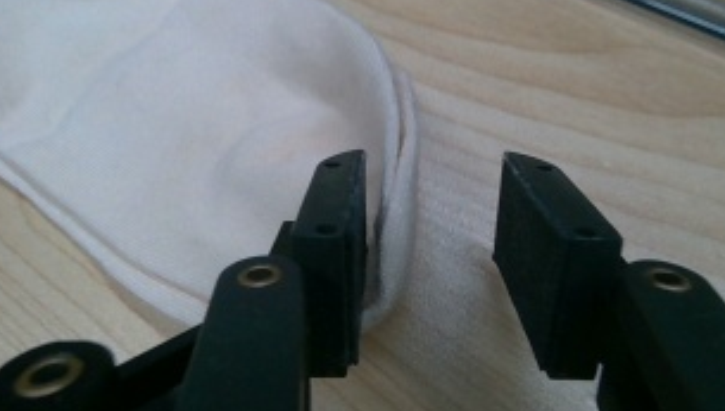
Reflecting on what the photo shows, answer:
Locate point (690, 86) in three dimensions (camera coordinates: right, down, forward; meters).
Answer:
(0.087, -0.032, 0.131)

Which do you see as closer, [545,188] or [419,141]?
[545,188]

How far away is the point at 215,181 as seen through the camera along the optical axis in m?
0.116

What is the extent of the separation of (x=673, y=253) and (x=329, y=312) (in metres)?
0.084

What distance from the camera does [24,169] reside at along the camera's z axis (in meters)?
0.123

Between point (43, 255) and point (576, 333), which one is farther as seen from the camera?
point (43, 255)

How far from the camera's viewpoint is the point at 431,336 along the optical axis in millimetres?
108

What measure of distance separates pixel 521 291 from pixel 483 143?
0.177 feet

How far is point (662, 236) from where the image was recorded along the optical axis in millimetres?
113

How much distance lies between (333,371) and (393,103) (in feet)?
0.213

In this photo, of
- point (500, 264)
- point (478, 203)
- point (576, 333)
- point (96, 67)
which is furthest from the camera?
point (96, 67)

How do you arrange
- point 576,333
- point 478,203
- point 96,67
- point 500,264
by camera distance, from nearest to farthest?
point 576,333
point 500,264
point 478,203
point 96,67

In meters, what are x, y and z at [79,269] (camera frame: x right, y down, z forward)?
(-0.065, 0.015, 0.123)

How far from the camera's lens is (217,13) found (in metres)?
0.145

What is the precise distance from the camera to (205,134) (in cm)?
12.5

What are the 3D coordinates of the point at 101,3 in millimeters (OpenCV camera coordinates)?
(-76, -59, 152)

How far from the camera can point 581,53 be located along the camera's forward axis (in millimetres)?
139

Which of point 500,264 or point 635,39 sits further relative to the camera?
point 635,39

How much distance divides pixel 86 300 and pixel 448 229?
0.268 feet

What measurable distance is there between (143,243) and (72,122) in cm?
4.6

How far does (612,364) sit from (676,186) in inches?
2.65

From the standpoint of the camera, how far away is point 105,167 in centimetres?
12.1

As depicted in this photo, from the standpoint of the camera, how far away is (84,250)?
0.121m
